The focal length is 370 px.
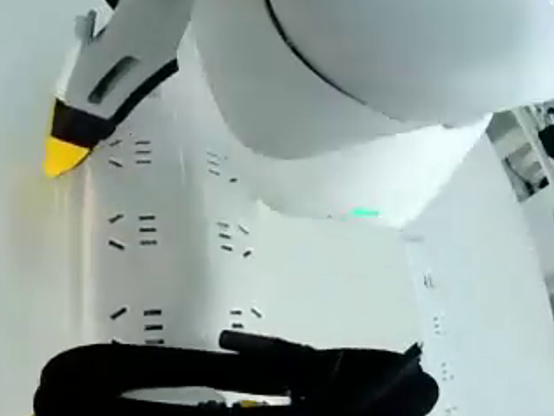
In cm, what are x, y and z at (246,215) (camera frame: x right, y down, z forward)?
(-1.7, 0.4, 20.8)

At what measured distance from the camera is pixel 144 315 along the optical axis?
5.88 inches

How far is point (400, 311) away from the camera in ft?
0.983

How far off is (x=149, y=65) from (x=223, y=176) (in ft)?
0.329

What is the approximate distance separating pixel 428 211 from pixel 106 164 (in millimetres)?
356

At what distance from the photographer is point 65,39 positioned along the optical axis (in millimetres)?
240

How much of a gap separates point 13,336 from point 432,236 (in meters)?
0.395

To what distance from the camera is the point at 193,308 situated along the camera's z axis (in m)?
0.160

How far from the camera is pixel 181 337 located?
0.151 meters

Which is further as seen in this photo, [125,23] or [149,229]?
[149,229]

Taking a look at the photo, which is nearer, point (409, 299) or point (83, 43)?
point (83, 43)

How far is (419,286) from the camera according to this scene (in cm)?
33.4

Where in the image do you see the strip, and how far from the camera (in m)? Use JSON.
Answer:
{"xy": [172, 237], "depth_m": 0.171}

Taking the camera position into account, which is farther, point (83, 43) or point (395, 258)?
point (395, 258)

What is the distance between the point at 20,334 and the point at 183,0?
0.158 m

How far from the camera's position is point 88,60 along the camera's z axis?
10.6 cm

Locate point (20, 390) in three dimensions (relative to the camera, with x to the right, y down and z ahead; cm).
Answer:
(-11.2, 8.3, 12.3)

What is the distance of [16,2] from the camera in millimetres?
233
